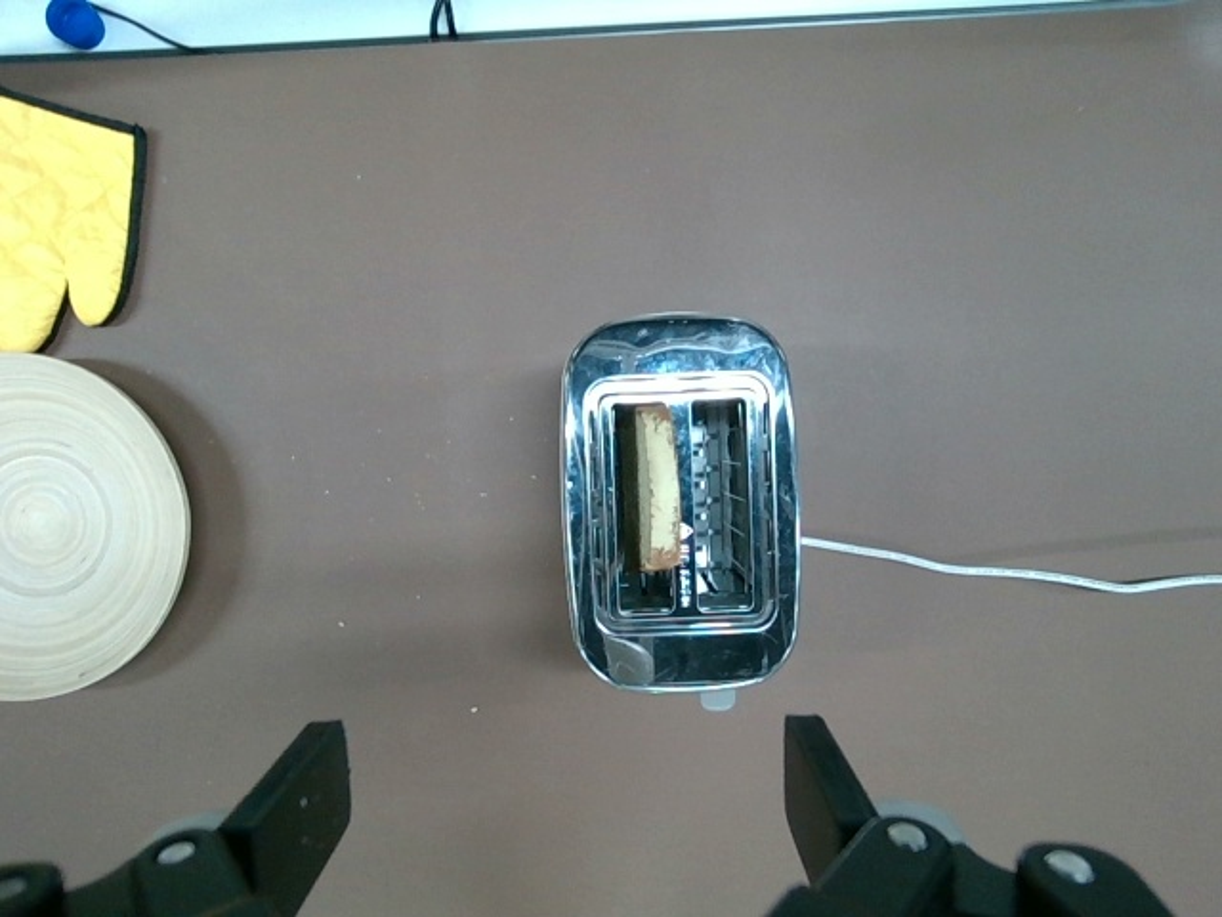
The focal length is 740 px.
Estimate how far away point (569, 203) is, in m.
0.650
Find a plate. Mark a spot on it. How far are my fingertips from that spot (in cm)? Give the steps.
Where the fingertips would meet: at (566, 730), depth ≈ 16.4 cm
Plate: at (96, 514), depth ≈ 66.0 cm
Forward = object depth − fingertip depth = 66.0 − 16.4 = 49.6 cm
Right of the fingertips ≈ -45.7 cm
Down from the fingertips ≈ -1.2 cm
Straight-line distance = √(forward² + right² + down²) = √(49.6² + (-45.7)² + (-1.2)²) = 67.5 cm
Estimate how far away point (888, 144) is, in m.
0.644
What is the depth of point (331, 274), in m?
0.656
